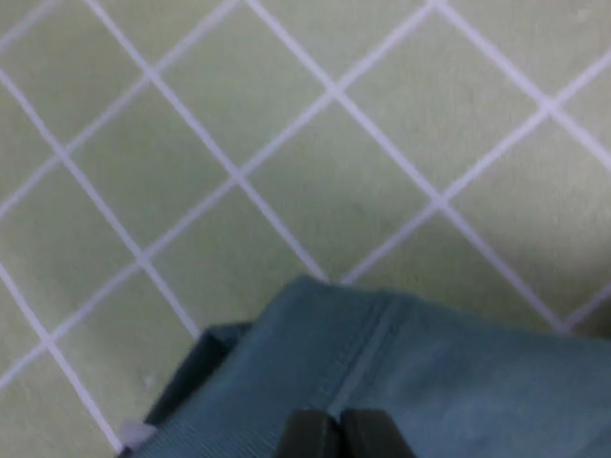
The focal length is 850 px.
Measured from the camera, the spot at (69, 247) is 29 centimetres away.
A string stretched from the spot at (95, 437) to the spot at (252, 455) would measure 9 centimetres.
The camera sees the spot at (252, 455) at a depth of 19 centimetres.
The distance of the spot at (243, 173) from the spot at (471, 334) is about 10 centimetres.
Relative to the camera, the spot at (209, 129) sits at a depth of 28 centimetres.
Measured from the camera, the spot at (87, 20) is 31 centimetres away.
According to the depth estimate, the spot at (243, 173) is 27 centimetres from the camera.
